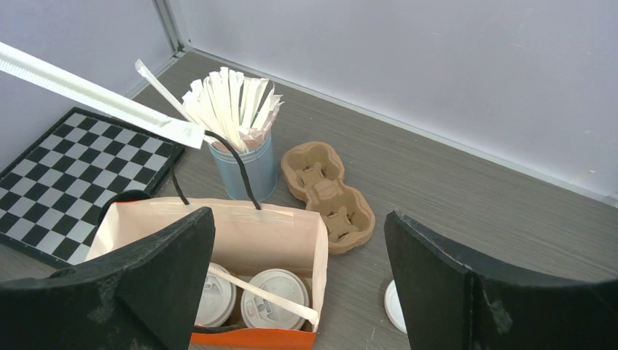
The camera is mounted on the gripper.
(1) What lateral offset separates the light-blue cup at column 258, row 160 from the gripper's fingertips?
a) 7 cm to the left b) 7 cm to the right
Solution: a
(2) How much approach distance remains between the fingertips and the white lid at column 278, row 281?
a) 19 cm b) 6 cm c) 13 cm d) 8 cm
Solution: d
(3) What's the straight-line gap from fingertip to the cardboard carrier at column 269, row 236?
a) 17 cm b) 34 cm c) 49 cm d) 24 cm
Solution: d
(4) Compared with the jaws, is the white lid at column 278, row 281 on the left or the right?
a) right b) left
Solution: b
(5) Measured only along the gripper's pointing direction, how far away from the fingertips is the light-blue cup at column 258, row 160?
a) 41 cm b) 28 cm
Solution: b
